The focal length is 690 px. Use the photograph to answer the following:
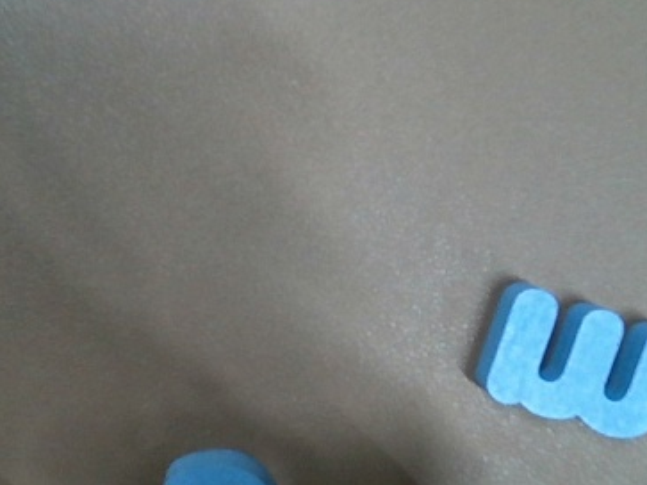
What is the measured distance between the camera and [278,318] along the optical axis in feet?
0.470

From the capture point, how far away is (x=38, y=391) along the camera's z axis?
13.9cm

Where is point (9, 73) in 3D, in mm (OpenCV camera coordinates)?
(-63, -34, 135)

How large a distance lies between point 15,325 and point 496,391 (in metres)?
0.099

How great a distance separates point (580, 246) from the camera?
148 millimetres

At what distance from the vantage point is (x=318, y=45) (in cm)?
14.0

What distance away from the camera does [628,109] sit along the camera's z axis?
14.7 cm

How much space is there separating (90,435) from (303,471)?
0.151ft

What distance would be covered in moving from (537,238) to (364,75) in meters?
0.049

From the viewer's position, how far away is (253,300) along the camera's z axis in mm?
142

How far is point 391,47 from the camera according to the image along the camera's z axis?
142 millimetres

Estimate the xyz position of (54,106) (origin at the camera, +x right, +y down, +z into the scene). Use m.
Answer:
(-0.054, -0.028, 0.136)

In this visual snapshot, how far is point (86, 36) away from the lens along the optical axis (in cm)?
13.6

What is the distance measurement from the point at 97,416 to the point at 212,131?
64mm

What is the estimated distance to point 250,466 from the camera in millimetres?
141

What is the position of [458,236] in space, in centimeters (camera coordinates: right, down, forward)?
(2.8, -0.1, 14.6)

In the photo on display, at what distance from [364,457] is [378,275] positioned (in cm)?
3.9

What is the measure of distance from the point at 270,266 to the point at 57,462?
0.062 metres
